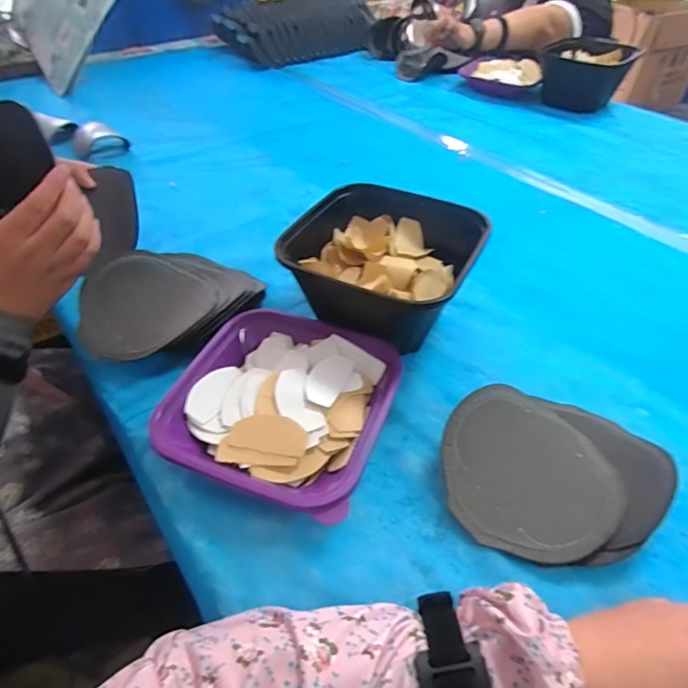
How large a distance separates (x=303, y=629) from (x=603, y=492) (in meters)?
0.25

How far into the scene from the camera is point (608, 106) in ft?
3.38

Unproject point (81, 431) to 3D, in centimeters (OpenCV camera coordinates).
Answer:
(-36.7, 12.3, 65.5)

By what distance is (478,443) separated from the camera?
1.272 ft

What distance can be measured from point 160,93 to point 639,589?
1286mm

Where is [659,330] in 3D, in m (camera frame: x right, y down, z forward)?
(0.349, -0.015, 0.518)

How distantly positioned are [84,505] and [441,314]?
493mm

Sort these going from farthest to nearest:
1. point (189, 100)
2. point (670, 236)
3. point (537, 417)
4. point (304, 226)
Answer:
point (189, 100), point (670, 236), point (304, 226), point (537, 417)

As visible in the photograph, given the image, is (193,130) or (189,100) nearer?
(193,130)

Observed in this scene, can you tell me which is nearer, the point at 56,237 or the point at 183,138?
the point at 56,237

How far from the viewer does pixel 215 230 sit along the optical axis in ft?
2.25

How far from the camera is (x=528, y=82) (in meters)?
1.07

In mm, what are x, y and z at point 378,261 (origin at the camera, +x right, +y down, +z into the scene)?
(35, -83, 474)

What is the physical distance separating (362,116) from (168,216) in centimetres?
49.9

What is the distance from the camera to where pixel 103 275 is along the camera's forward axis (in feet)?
1.63

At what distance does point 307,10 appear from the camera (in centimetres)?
128.7

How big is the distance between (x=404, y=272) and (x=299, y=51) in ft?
3.49

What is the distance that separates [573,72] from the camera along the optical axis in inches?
39.69

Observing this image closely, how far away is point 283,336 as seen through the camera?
1.569 ft

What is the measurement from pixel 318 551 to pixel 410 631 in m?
0.10

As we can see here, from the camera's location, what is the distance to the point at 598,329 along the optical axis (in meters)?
0.53

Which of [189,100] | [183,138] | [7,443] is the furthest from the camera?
[189,100]

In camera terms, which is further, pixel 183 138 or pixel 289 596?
pixel 183 138
